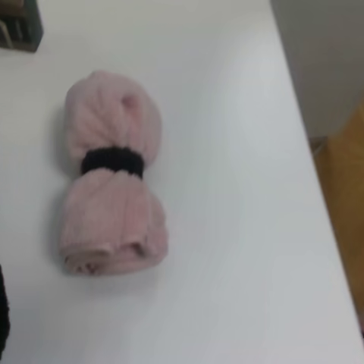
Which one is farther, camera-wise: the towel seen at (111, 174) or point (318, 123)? point (318, 123)
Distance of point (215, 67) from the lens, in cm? 53.7cm
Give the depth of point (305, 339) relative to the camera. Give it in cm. 40.5cm
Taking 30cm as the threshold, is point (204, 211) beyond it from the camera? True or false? true
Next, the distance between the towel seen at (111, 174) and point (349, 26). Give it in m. 0.695m
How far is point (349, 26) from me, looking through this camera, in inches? 34.9in
